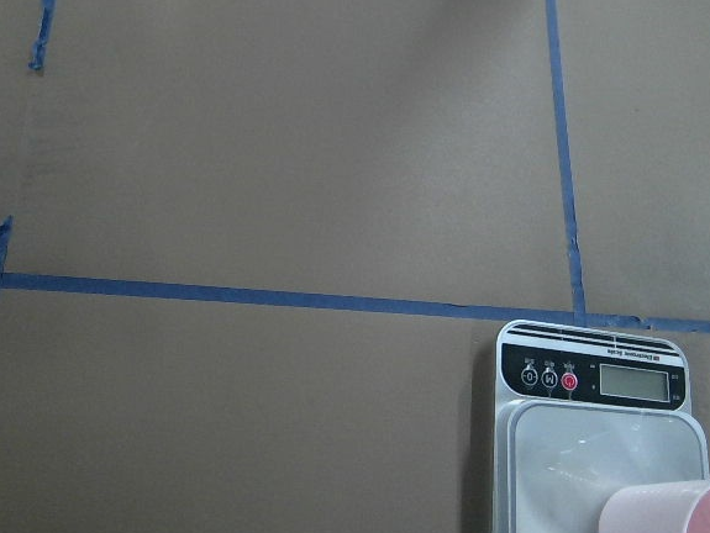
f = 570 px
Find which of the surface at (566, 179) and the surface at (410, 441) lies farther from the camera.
surface at (566, 179)
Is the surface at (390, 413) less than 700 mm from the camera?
yes
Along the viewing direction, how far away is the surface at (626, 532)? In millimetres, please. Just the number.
319
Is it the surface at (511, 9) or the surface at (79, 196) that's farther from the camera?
surface at (511, 9)
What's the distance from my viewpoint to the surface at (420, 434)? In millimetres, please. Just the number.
379
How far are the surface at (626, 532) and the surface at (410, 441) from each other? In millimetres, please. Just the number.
134
